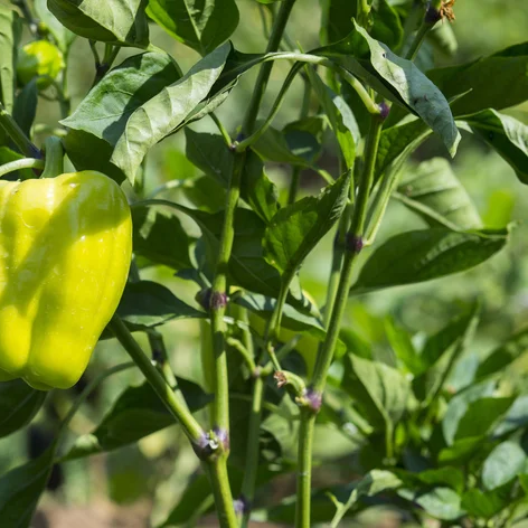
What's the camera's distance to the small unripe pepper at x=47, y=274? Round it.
It's 53 cm away.
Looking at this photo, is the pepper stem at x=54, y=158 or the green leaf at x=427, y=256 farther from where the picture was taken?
The green leaf is further away.
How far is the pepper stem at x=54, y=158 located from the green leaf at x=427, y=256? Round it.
About 20 cm apart.
